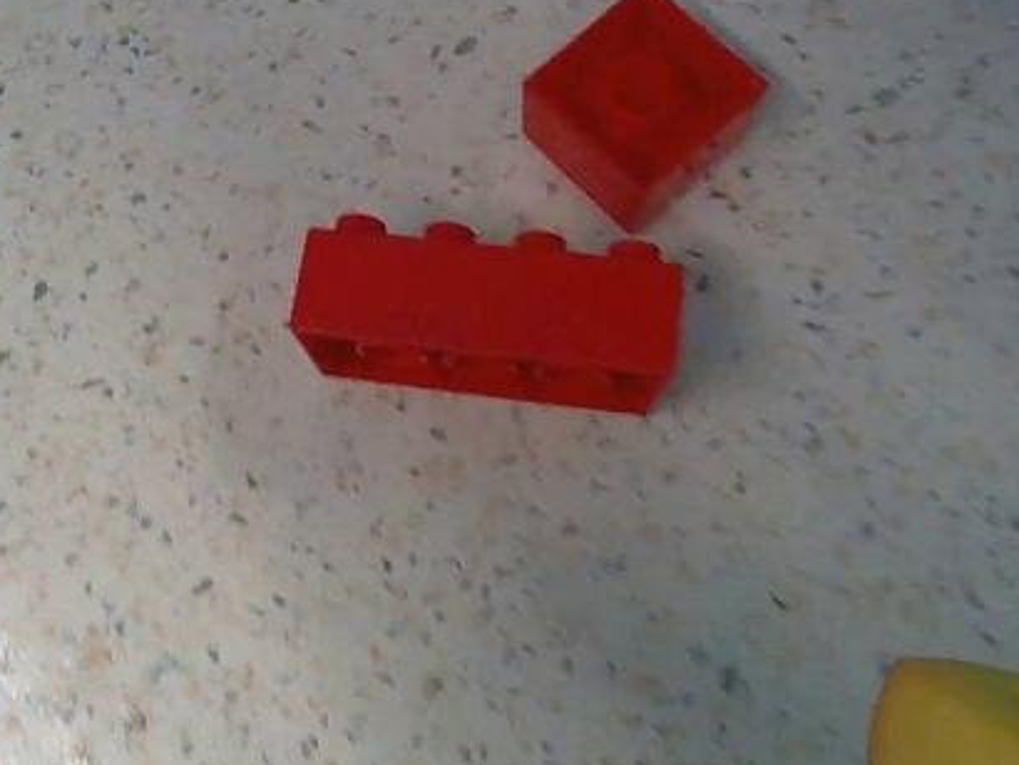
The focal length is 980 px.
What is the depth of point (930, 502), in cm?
17.2
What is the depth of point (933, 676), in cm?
8.4
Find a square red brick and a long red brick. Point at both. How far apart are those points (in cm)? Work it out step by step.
Square red brick: at (642, 100), depth ≈ 17.7 cm
Long red brick: at (485, 311), depth ≈ 16.0 cm
Gap across the image ≈ 5.0 cm
Depth gap = 17.7 − 16.0 = 1.7 cm
Total distance = √(gap across the image² + depth gap²) = √(5.0² + 1.7²) = 5.3 cm
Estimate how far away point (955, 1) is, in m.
0.196
